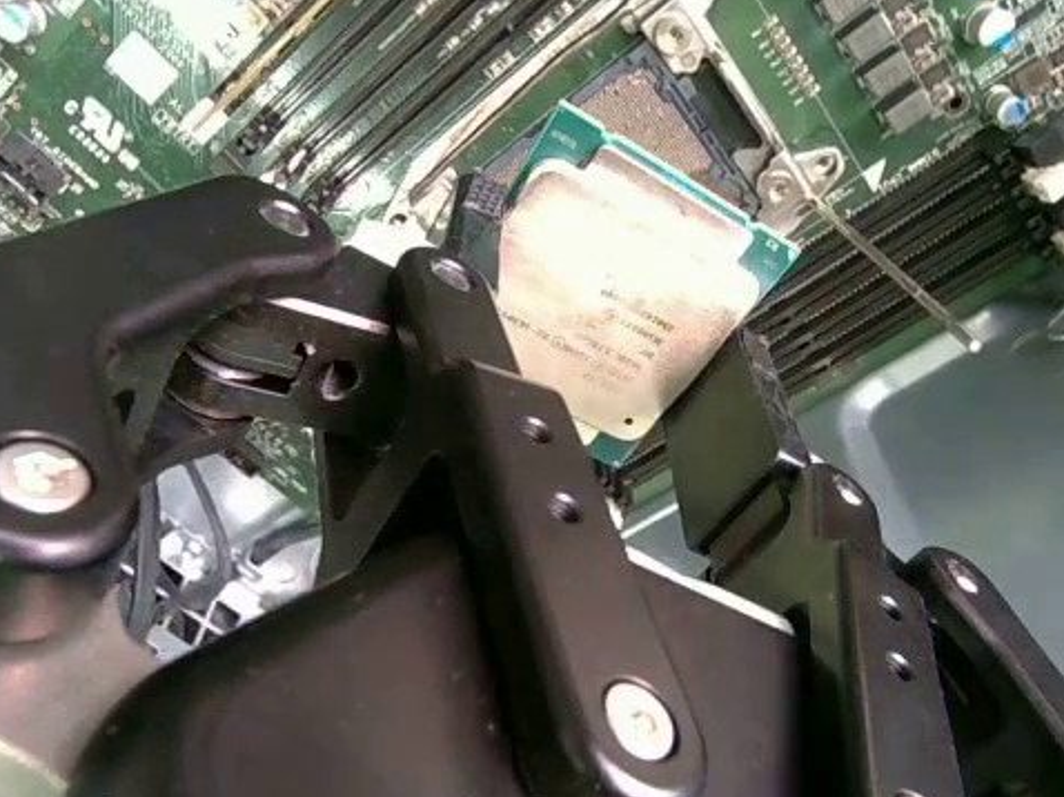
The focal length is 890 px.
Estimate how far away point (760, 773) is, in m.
0.077
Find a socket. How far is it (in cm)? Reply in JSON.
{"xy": [673, 128], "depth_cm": 21.5}
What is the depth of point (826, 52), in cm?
20.6
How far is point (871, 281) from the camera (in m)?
0.241
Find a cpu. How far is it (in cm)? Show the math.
Position in the image: (628, 292)
Edge pixels: (501, 215), (713, 351)
Size in pixels = sqrt((713 - 501)^2 + (351 - 215)^2) = 252 px
Actual size: about 4.4 cm
Distance from the camera = focal length * actual size / size in pixels = 890 * 4.4 / 252 = 15.5 cm
